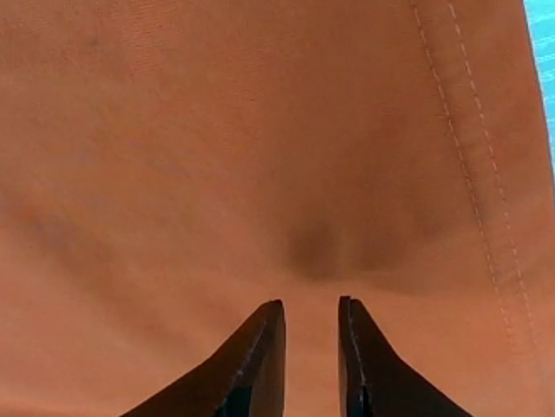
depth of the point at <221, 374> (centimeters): 10
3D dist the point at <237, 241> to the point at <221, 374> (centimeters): 6
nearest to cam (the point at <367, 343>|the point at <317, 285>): point at <367, 343>
